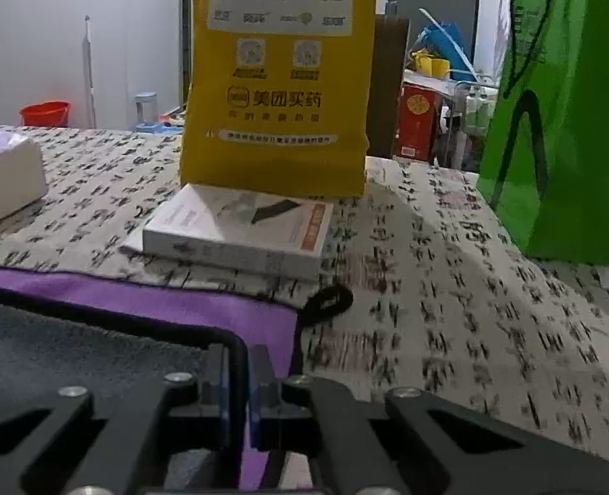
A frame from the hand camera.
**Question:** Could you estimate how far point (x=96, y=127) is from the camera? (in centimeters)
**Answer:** It's 272.6 centimeters away.

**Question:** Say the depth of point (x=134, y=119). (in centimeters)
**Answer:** Looks like 272.1 centimeters.

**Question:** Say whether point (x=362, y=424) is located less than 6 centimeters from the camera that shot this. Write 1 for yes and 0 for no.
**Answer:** 0

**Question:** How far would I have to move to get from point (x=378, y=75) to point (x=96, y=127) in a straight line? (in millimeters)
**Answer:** Approximately 2212 millimeters.

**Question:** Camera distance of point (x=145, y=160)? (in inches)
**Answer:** That's 21.3 inches.

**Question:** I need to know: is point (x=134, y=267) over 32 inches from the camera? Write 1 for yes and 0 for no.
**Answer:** 0

